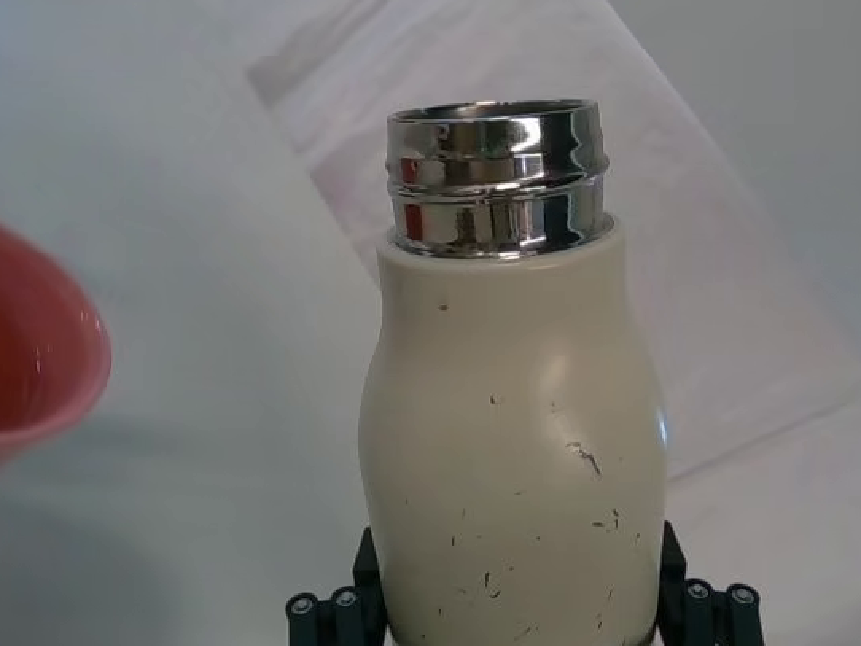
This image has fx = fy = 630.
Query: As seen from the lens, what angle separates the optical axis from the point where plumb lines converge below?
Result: About 70 deg
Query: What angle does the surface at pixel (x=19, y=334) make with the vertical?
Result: About 4 deg
